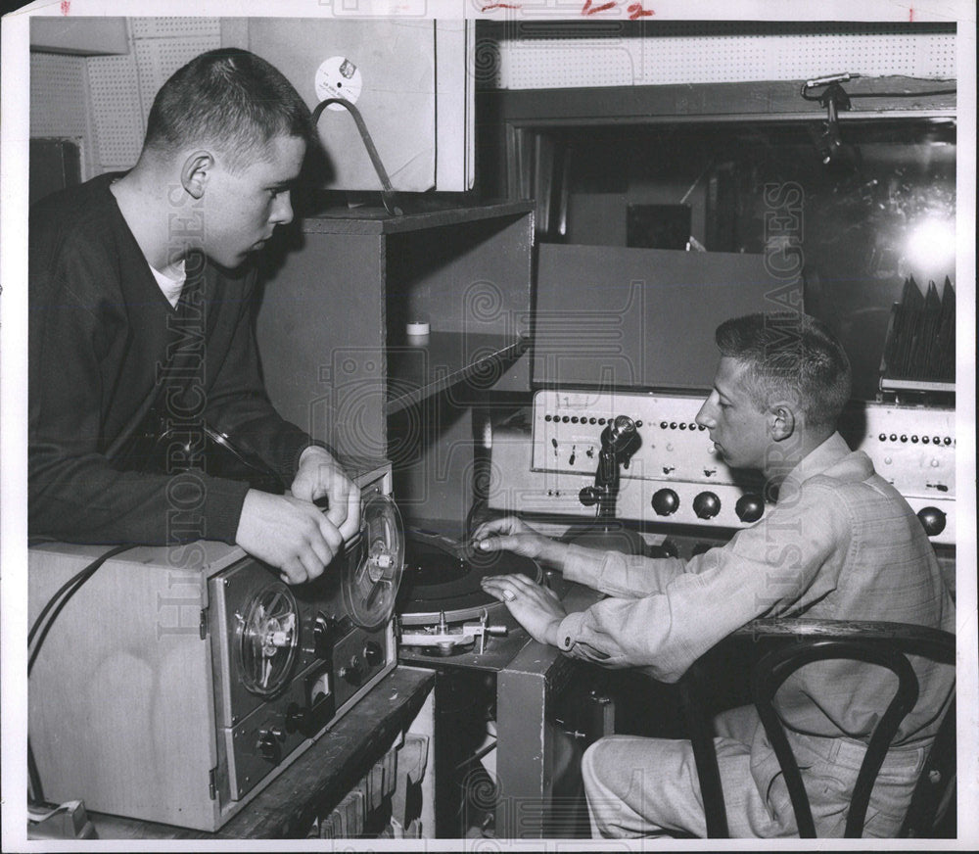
range the tape reel @ (374,564) to the tape recorder metal case @ (202,666) - 0.4 metres
closer: point (781,525) or the electrical cord @ (43,633) - The electrical cord @ (43,633)
deeper of the tape recorder metal case and the record platter - The record platter
